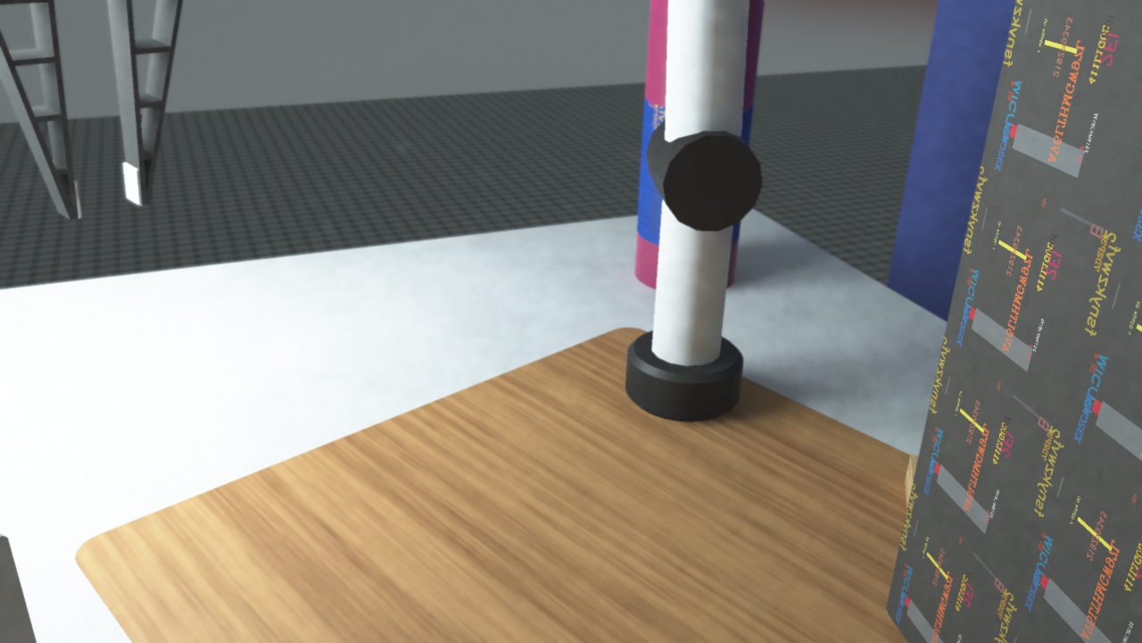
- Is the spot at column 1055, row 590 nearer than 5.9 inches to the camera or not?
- No
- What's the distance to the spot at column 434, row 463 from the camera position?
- 23.3 inches
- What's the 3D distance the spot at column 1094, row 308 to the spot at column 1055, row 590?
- 4.2 inches
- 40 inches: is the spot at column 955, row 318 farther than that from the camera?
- No
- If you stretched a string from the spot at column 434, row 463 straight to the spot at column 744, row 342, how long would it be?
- 10.9 inches
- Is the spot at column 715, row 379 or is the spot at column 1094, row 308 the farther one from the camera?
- The spot at column 715, row 379
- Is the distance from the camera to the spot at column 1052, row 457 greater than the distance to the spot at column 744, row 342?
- No
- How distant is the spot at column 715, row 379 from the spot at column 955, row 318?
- 9.1 inches
